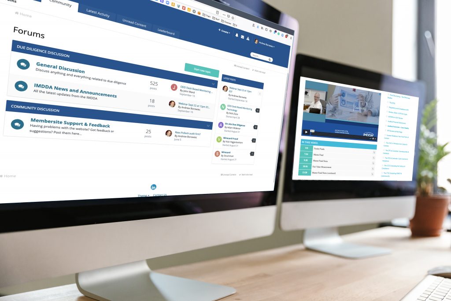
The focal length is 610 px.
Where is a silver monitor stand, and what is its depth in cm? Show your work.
Pixel: (338, 244)
Endpoints: (304, 236), (391, 252)
Span in the image = √((391 − 304)² + (252 − 236)²) = 88 px
True span ≈ 23.7 cm
Distance = focal length × true span ÷ span in the image = 610 × 23.7 ÷ 88 = 164.3 cm
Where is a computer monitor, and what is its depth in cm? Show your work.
Pixel: (349, 154)
Endpoints: (333, 253), (363, 71)
Span in the image = √((363 − 333)² + (253 − 71)²) = 184 px
True span ≈ 46.4 cm
Distance = focal length × true span ÷ span in the image = 610 × 46.4 ÷ 184 = 153.8 cm
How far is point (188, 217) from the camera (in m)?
1.18
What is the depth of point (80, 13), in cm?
102.6
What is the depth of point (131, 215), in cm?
109.8
